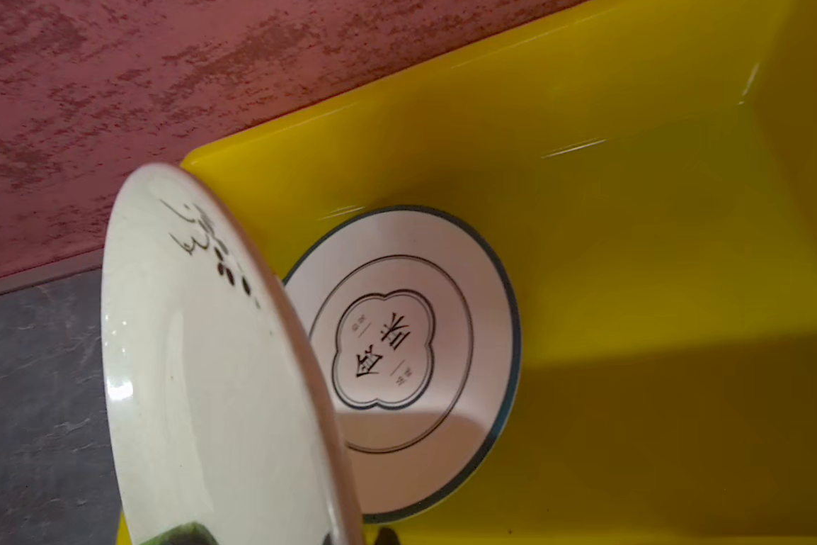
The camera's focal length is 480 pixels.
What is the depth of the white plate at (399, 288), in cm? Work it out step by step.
True size ≈ 16.7 cm
Opposite edges: (372, 211), (464, 480)
Size in the image = √((464 − 372)² + (480 − 211)²) = 284 px
Distance = focal length × true size ÷ size in the image = 480 × 16.7 ÷ 284 = 28.2 cm
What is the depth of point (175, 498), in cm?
17.5
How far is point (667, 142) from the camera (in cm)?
29.1
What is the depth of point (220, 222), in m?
0.092
